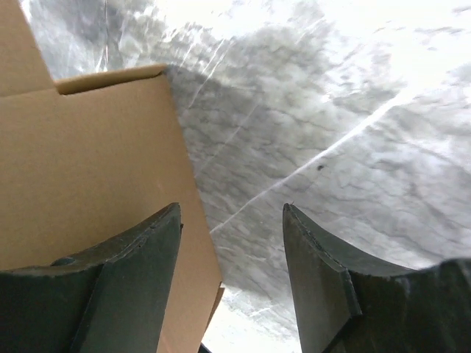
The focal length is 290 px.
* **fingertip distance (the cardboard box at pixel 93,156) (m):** 0.069
